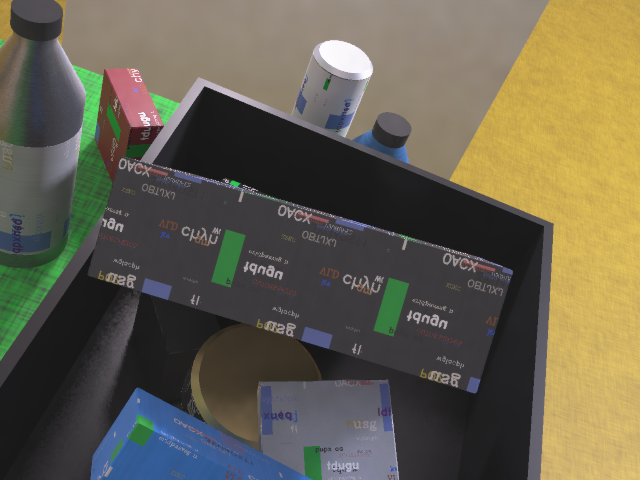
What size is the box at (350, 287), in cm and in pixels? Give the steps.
True size ≈ 20.8 cm
Edges: (104, 213), (494, 330)
Apparent size = sqrt((494 - 104)^2 + (330 - 213)^2) = 407 px
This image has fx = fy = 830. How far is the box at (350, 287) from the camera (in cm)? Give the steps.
Depth = focal length * true size / apparent size = 830 * 20.8 / 407 = 42.4 cm
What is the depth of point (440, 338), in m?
0.414
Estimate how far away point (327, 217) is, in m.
0.418
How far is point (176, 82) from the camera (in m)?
1.153
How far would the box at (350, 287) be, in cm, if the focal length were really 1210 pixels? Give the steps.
Depth = focal length * true size / apparent size = 1210 * 20.8 / 407 = 61.8 cm
